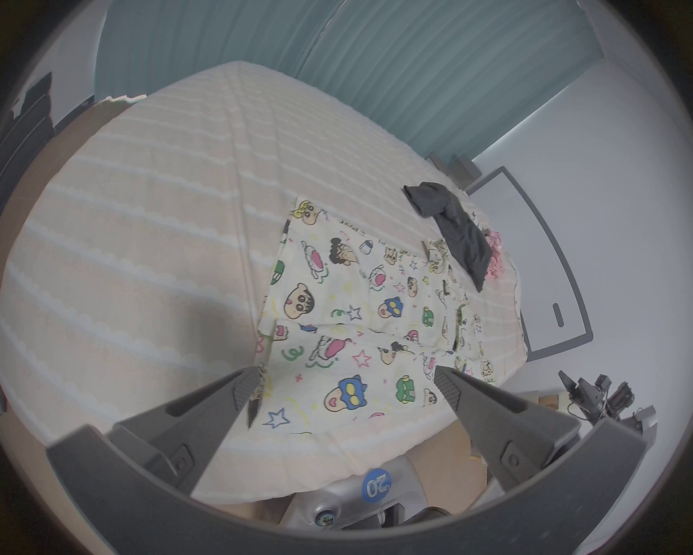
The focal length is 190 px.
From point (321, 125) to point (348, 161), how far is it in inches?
7.75

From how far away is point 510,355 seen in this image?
0.640m

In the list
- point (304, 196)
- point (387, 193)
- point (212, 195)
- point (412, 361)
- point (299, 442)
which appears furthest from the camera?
point (387, 193)

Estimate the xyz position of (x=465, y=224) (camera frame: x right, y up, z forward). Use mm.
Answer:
(464, 205, 633)

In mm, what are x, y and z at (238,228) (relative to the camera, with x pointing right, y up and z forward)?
(-149, 68, 233)

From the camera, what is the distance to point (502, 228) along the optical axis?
118.2 cm

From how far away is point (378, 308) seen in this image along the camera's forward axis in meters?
0.320

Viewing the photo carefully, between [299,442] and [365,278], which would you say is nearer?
[299,442]

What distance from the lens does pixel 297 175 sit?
0.349 metres

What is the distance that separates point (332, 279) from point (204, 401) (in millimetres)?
244

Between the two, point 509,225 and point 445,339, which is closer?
point 445,339

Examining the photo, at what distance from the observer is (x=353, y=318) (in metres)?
0.273

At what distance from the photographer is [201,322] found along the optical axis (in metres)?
0.168

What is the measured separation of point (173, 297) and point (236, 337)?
85mm

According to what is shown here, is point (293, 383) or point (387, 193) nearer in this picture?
point (293, 383)

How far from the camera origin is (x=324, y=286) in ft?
0.906

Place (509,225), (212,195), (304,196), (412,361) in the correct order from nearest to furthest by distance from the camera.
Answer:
(212,195) < (412,361) < (304,196) < (509,225)

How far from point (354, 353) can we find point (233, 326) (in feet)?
0.500

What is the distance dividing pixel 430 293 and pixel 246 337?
15.15 inches

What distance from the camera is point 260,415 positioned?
0.490ft

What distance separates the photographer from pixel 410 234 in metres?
0.500

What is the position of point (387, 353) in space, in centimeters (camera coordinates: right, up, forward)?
(6.3, -11.4, 26.8)

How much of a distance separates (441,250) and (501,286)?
26.06 inches
